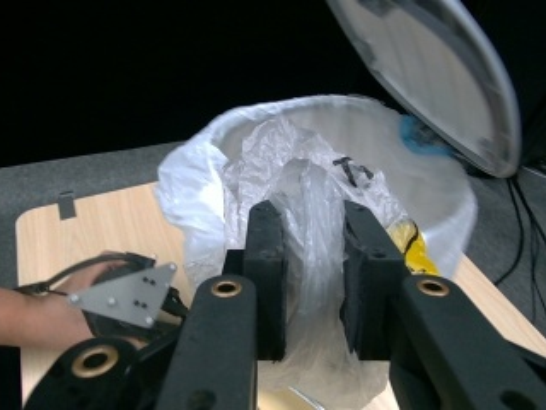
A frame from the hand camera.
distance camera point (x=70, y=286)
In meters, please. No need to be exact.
0.34 meters

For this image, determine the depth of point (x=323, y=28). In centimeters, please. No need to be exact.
133 centimeters

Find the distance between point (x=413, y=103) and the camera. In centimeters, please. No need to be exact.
34 centimeters

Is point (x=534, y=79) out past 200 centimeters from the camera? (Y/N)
N

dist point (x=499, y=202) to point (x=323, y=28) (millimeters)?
1063 millimeters

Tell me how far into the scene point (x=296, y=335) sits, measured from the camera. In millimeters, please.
93 millimeters

